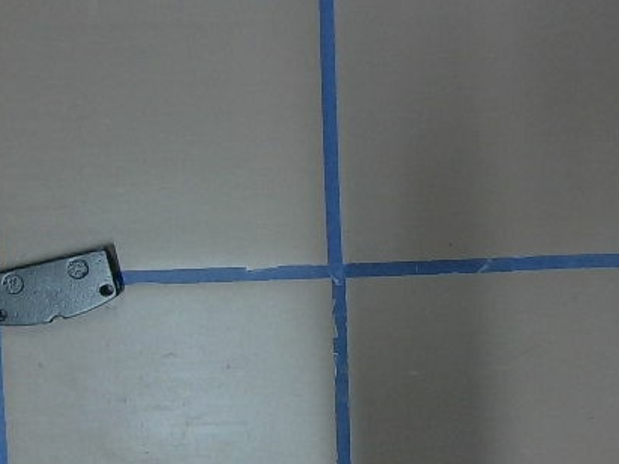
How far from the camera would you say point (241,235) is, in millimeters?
485

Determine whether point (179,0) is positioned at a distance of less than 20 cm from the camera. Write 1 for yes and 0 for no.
0

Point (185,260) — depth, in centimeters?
48.6

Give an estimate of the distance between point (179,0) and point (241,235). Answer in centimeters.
16.3

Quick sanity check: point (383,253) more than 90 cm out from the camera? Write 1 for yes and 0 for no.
0

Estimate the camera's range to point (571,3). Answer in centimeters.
47.8

